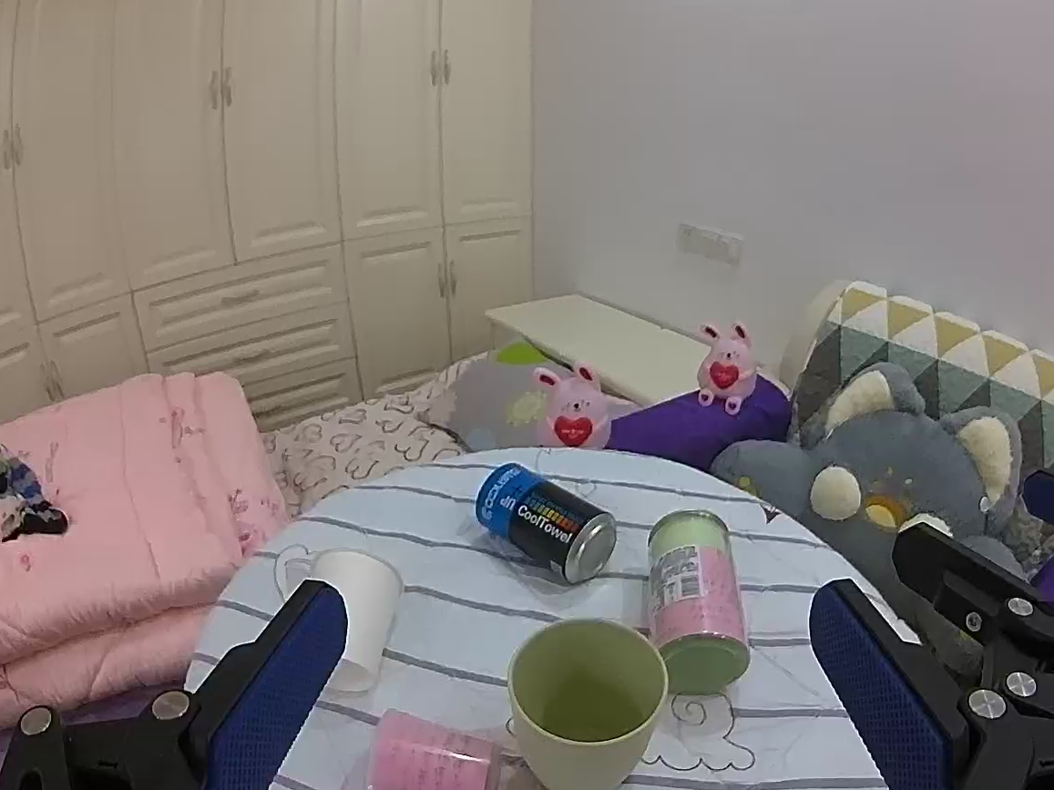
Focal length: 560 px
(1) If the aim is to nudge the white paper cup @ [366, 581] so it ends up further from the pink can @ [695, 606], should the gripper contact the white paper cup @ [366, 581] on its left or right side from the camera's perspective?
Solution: right
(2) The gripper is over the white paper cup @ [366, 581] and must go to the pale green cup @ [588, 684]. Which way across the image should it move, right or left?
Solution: right
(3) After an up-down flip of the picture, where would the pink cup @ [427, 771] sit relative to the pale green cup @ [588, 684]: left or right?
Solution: left
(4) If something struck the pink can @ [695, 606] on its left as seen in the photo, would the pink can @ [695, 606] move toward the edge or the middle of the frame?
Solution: the edge
